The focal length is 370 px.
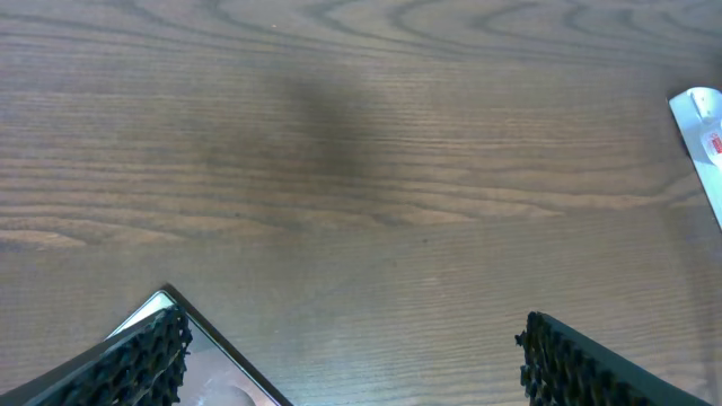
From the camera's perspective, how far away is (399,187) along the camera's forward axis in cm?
36.1

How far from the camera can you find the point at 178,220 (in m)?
0.311

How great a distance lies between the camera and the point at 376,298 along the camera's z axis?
0.324 m

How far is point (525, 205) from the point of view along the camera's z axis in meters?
0.382

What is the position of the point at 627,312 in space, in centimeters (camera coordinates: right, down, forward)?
(26.7, 11.1, 36.8)

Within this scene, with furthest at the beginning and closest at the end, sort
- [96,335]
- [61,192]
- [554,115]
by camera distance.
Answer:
1. [554,115]
2. [61,192]
3. [96,335]

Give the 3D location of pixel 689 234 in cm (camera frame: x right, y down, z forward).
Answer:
(37.1, 3.5, 41.3)

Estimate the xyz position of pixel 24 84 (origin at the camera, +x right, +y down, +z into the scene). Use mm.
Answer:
(-300, -105, 320)

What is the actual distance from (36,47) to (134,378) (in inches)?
15.90

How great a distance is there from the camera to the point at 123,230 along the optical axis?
11.84 inches

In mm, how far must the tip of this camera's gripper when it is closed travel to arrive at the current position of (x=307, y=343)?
227

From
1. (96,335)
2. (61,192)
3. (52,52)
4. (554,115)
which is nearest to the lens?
(96,335)

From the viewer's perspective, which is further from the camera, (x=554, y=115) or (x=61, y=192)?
(x=554, y=115)

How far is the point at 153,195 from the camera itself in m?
0.314

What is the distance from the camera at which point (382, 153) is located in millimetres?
368

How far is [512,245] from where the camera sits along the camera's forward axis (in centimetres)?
36.5

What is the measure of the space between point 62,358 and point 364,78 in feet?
1.165

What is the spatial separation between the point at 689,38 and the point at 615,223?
0.342 m

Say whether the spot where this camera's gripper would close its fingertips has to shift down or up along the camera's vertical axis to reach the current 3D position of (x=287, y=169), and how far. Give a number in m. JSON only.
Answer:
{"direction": "up", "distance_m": 0.065}

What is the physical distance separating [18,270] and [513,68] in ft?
1.696

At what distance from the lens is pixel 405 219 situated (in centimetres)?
35.2

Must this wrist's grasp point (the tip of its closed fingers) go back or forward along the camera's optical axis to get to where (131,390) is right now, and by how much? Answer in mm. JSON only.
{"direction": "back", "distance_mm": 23}

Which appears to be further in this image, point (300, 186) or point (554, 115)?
point (554, 115)

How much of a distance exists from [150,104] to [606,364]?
38.3 cm

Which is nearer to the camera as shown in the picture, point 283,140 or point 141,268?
point 141,268

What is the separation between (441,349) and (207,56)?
0.357 metres

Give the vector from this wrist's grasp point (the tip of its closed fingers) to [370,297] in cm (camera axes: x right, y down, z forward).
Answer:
(0.6, 4.9, 22.8)
